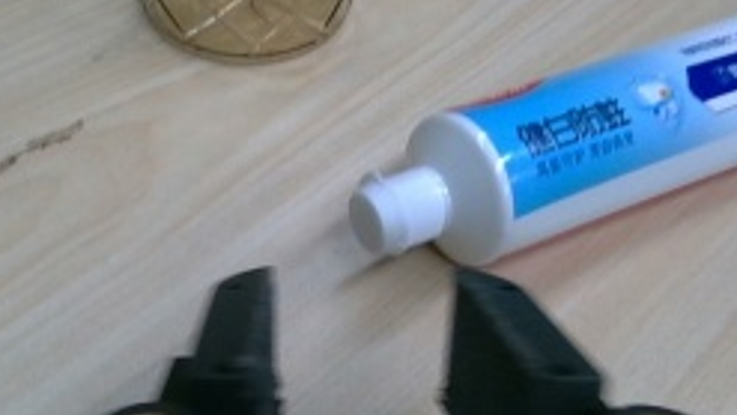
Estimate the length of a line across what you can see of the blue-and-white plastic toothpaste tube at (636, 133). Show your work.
Physical size ≈ 3.6 cm
Opposite edges: (608, 57), (658, 191)
Size in pixels = √((658 - 608)² + (191 - 57)²) = 143 px
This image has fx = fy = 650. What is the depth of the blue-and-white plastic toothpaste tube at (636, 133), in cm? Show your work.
Depth = focal length · physical size / size in pixels = 650 · 3.6 / 143 = 16.4 cm
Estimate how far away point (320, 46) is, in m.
0.209
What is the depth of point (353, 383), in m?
0.149
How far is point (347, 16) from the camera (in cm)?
21.9
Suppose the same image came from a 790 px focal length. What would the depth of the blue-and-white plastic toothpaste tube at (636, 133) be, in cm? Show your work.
Depth = focal length · physical size / size in pixels = 790 · 3.6 / 143 = 19.9 cm
